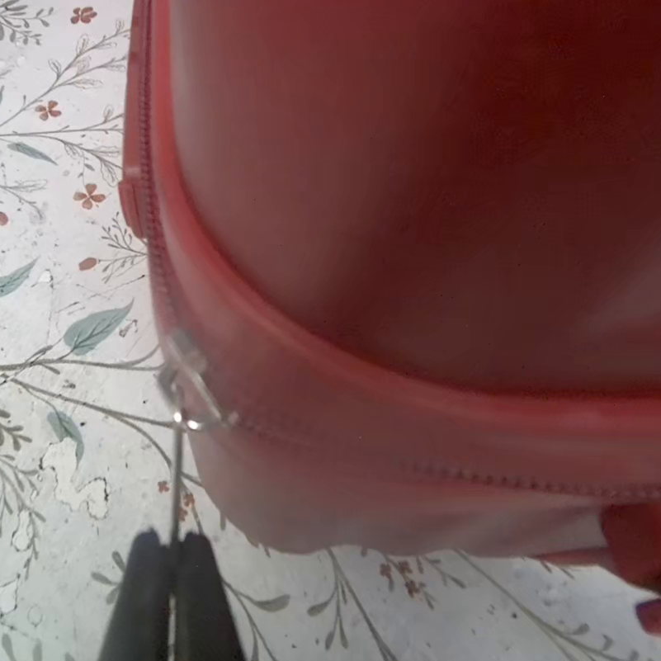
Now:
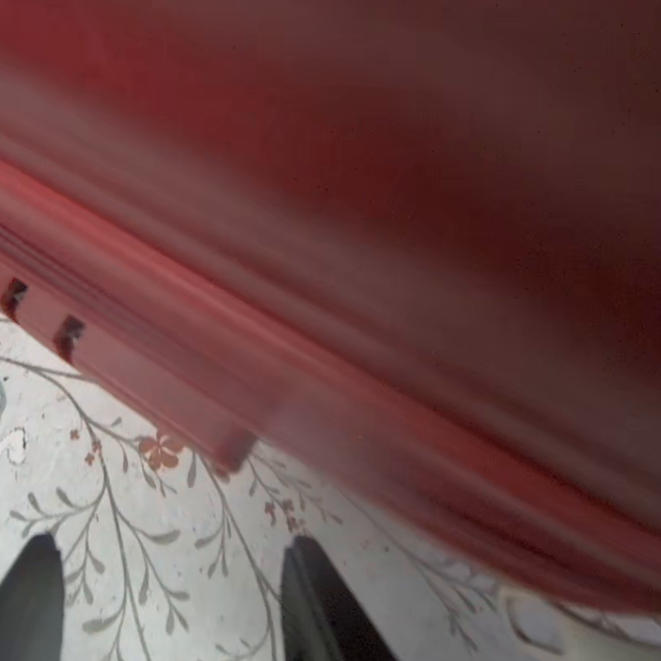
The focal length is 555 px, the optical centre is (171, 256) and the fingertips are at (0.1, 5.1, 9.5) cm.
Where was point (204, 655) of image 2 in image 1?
out of view
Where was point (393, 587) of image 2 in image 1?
[528, 658]
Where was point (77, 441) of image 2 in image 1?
[166, 494]
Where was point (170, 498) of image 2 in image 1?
[275, 559]
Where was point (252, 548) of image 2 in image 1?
[371, 615]
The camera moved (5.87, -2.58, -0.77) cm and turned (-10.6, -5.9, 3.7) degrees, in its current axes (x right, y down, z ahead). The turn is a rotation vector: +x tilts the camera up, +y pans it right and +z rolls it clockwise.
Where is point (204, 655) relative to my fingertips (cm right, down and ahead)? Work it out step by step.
Match in image 1: out of view, so can't triangulate
Estimated depth ≈ 17.9 cm
Right of the camera ≈ 1.1 cm
Down from the camera ≈ 12.0 cm
Offset = (right, down, depth) - fingertips = (1.1, 12.0, 17.9) - (0.1, 5.1, 9.5) = (1.0, 6.9, 8.4) cm
Would closing now pinch that exact spot? no
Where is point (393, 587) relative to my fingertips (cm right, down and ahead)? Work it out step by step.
Match in image 1: (528, 658)
Lens distortion: small
Without the rotation = (528, 658) rotated by (10.6, 5.9, -3.7) degrees = (592, 517)
Disparity in x = 592 - 393 = 199 px
Pixels from centre = 592 - 171 = 421 px
Depth = (focal length × move right - pixels from centre × move ahead) / disparity = (555 × 5.87 - 421 × (-0.77)) / 199 = (3257.85 - (-324.17)) / 199 = 3582.02 / 199 = 18.0 cm
Right of the camera ≈ 7.2 cm
Down from the camera ≈ 10.0 cm
Offset = (right, down, depth) - fingertips = (7.2, 10.0, 18.0) - (0.1, 5.1, 9.5) = (7.1, 4.9, 8.5) cm
Would closing now pinch that exact spot? no
